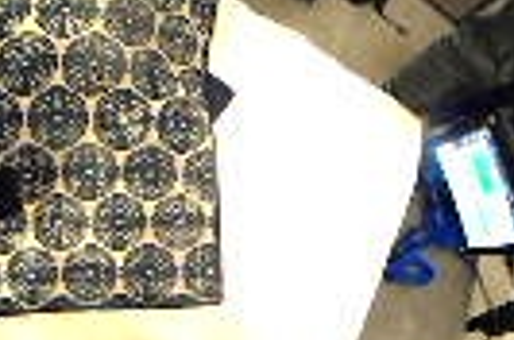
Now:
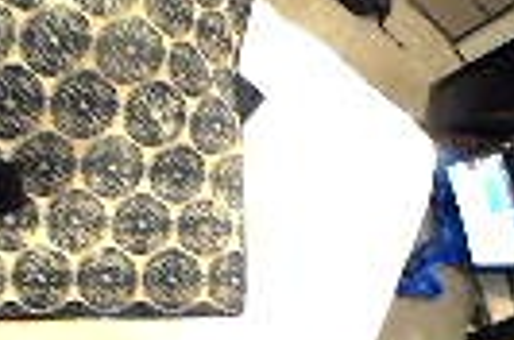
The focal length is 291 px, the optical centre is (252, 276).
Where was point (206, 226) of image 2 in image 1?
[180, 220]
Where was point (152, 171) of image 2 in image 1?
[126, 172]
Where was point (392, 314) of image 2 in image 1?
[380, 301]
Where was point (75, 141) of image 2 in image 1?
[53, 150]
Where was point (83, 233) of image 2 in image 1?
[66, 233]
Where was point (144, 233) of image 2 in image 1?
[122, 230]
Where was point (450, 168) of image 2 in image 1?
[438, 148]
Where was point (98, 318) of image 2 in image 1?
[83, 311]
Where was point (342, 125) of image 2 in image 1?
[316, 113]
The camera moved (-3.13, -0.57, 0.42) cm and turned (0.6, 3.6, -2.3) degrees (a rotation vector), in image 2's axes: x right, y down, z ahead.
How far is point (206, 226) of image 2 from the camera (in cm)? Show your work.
In image 1: (180, 220)
Lens distortion: small
Corrected for the turn = (180, 220) rotated by (-0.6, -3.6, 2.3) degrees = (163, 219)
Disparity in x = 163 - 206 = -43 px
Pixels from centre = 163 - 252 = -89 px
Depth = (focal length · move right - pixels from centre · move ahead) / disparity = (291 · (-3.13) - (-89) · 0.42) / (-43) = (-910.83 - (-37.38)) / (-43) = -873.45 / (-43) = 20.3 cm
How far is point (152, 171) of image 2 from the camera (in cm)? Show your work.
In image 1: (126, 172)
Lens distortion: too large to triangulate
Depth by eye ≈ 17.5 cm
